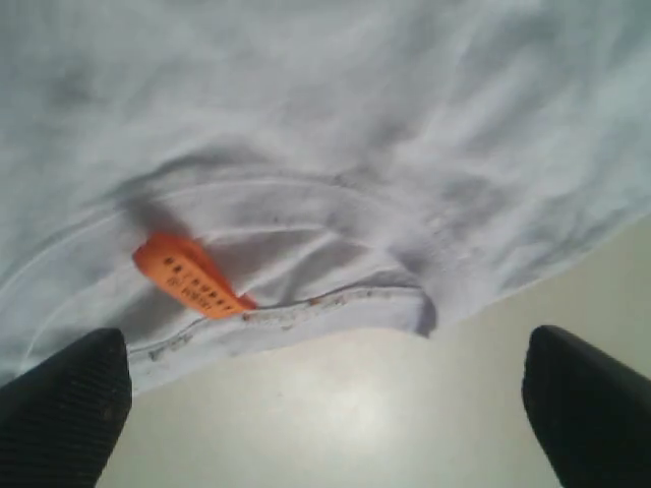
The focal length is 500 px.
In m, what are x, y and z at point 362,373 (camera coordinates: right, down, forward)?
(0.018, 0.068, 0.230)

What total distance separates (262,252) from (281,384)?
0.072m

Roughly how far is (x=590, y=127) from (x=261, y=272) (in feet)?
0.433

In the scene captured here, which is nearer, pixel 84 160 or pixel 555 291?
pixel 84 160

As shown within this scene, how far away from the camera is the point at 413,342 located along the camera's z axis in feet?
0.742

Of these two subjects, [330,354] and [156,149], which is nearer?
[156,149]

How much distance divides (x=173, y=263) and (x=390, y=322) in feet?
0.324

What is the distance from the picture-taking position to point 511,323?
236 mm

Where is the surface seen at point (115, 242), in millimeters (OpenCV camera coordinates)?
(-67, 5, 163)

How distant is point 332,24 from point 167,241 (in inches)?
3.30

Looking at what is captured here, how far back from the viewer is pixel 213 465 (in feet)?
0.791

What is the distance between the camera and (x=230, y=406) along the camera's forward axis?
221mm

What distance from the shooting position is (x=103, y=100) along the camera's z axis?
0.139 meters

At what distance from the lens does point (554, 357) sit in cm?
10.6

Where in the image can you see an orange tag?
(188, 276)

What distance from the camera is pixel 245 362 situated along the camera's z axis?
0.684 feet

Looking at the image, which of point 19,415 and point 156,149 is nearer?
point 19,415

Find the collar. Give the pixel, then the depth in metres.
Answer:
(306, 310), 0.200 metres

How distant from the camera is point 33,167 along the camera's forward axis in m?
0.144
